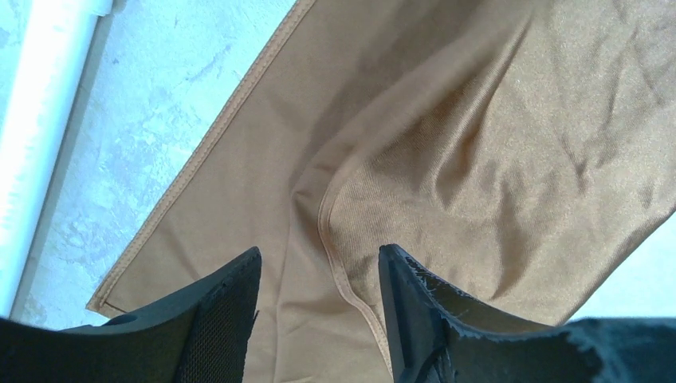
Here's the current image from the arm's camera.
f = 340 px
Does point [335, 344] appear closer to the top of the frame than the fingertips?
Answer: no
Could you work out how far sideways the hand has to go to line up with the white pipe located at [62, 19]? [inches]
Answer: left by 5.2
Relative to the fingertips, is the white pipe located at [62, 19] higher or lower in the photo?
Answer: higher
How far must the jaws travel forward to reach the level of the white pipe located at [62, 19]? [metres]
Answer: 0.098
